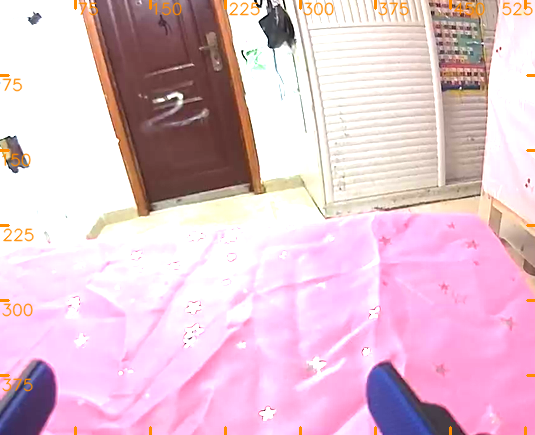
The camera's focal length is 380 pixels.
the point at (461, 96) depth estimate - 2.0m
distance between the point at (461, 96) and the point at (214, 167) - 1.7m
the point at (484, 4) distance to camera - 1.8m
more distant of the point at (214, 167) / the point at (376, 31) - The point at (214, 167)
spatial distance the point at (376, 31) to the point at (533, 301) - 1.9m
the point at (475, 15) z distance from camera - 1.8m
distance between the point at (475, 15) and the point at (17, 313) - 2.5m
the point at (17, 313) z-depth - 0.3m
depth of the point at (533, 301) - 0.2m
